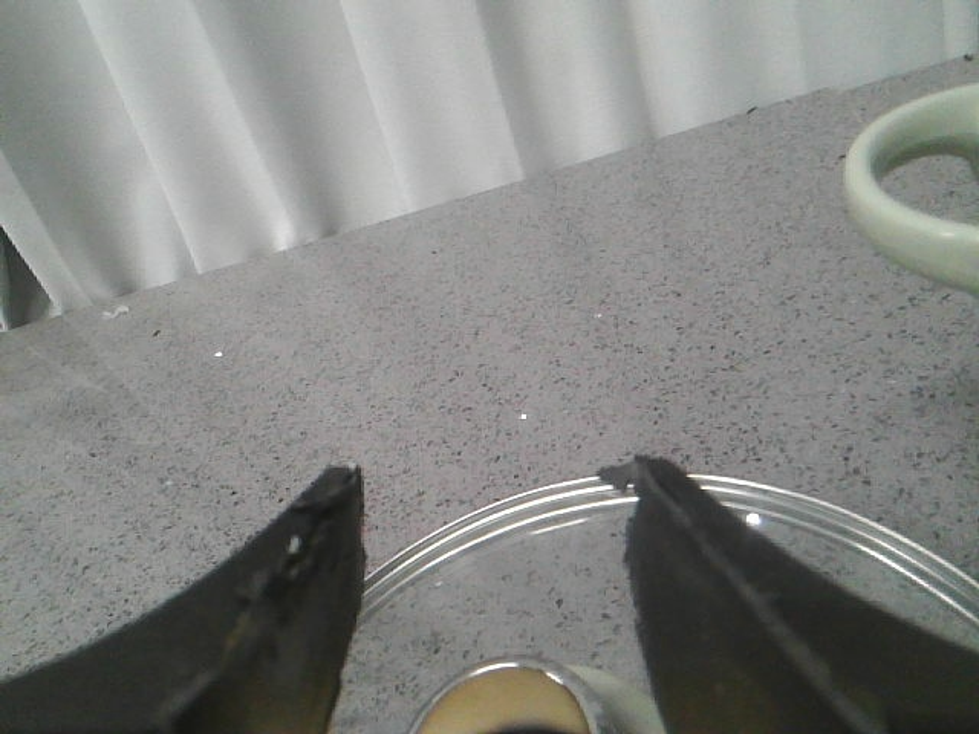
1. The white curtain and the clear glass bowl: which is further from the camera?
white curtain
